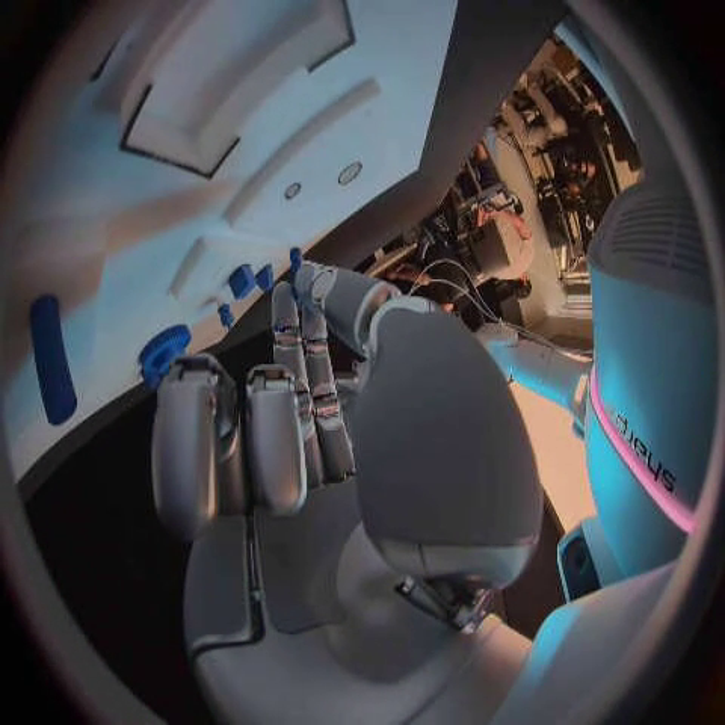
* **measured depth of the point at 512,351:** 16.1 inches
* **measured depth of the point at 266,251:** 6.6 inches
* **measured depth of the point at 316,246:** 10.1 inches
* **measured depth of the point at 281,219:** 5.4 inches
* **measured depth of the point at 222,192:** 3.1 inches
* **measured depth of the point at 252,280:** 6.4 inches
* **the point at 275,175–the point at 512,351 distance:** 20.9 inches
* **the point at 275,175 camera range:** 3.6 inches
